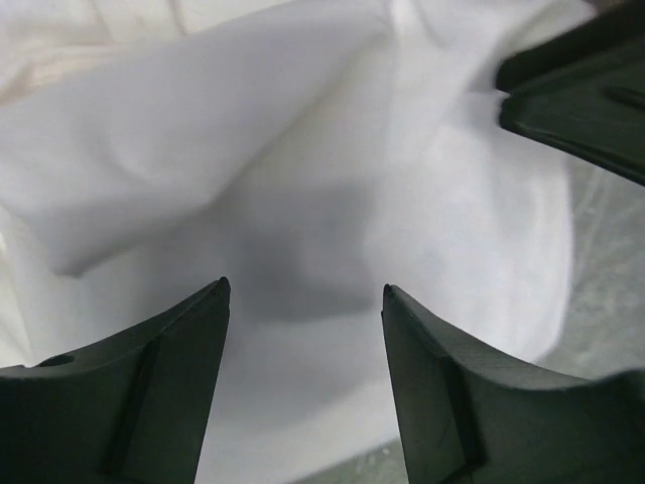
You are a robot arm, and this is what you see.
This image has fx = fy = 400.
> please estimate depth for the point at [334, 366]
Close to 0.201m.
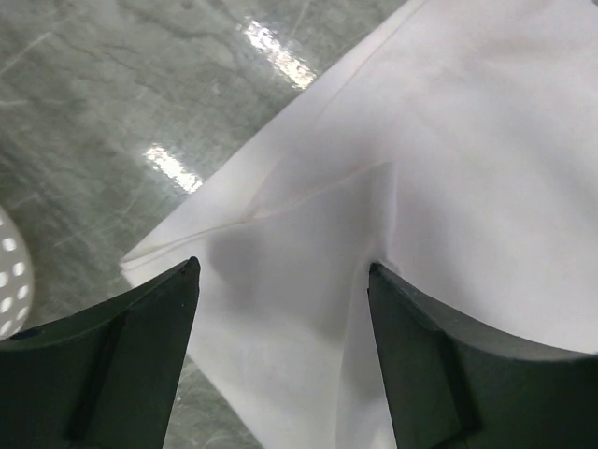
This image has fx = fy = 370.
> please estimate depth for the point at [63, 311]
Close to 0.184m.
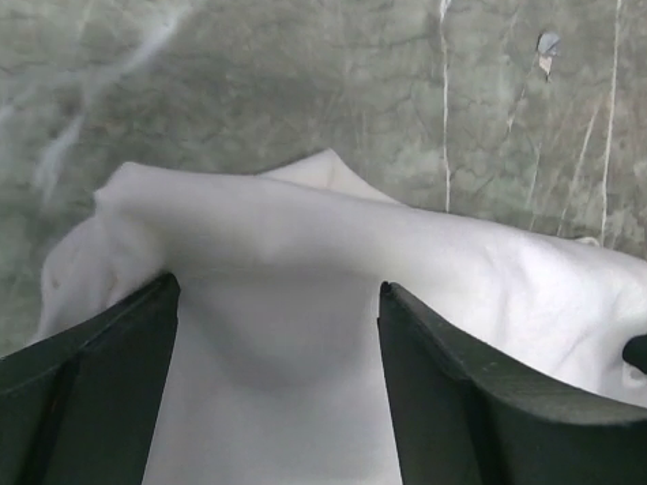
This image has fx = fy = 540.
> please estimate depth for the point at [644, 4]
Close to 0.245m.
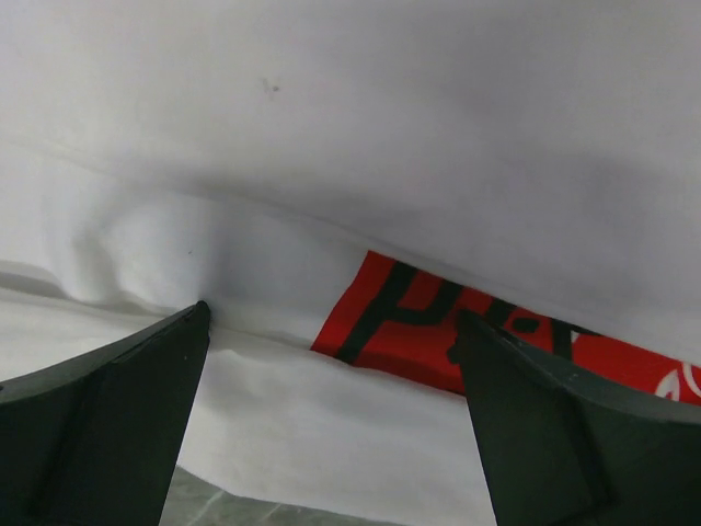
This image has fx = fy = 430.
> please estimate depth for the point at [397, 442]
Close to 0.190m.
